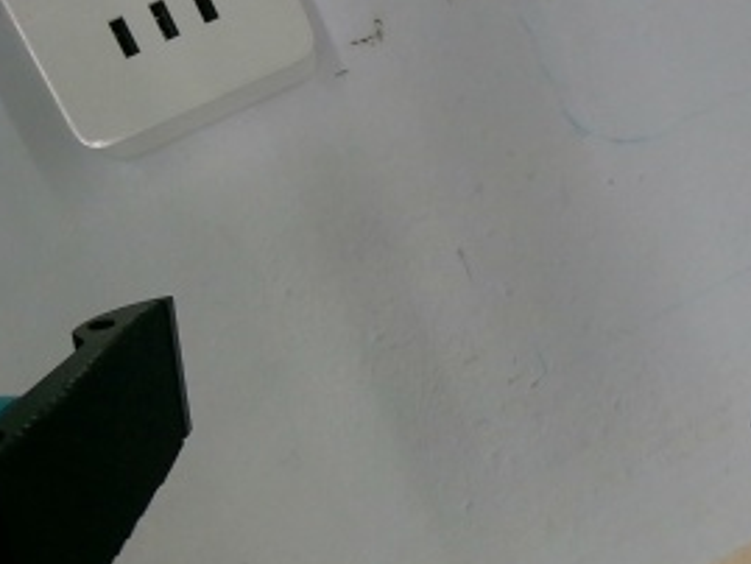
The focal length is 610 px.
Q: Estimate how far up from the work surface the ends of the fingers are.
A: 134mm
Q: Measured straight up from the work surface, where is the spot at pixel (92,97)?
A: 29mm
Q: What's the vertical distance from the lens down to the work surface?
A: 243mm
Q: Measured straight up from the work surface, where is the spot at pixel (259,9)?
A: 29mm
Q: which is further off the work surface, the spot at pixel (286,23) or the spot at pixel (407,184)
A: the spot at pixel (286,23)
